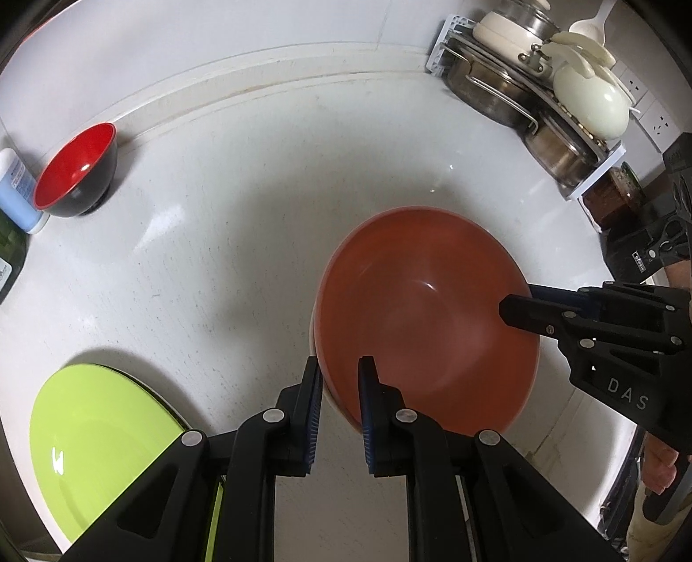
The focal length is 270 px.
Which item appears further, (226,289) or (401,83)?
(401,83)

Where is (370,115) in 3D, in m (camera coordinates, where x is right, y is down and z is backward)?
(0.034, -0.226, -0.321)

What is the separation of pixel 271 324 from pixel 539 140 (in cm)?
53.9

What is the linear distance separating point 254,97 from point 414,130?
230mm

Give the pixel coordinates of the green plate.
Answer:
(97, 450)

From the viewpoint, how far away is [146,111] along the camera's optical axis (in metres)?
0.229

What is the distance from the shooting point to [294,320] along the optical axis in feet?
0.640

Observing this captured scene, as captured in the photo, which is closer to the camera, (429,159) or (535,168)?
(429,159)

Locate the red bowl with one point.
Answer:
(77, 167)

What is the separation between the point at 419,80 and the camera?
0.419 meters

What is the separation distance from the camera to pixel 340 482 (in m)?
0.152

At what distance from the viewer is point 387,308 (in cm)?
16.4

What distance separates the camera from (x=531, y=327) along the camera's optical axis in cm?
12.2

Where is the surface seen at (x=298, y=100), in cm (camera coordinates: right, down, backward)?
(-6.5, -25.2, -31.3)

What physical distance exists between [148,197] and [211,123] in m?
0.130

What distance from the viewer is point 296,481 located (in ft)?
0.484

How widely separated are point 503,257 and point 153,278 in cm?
25.9

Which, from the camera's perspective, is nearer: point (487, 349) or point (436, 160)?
point (487, 349)

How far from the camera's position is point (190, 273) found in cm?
19.4
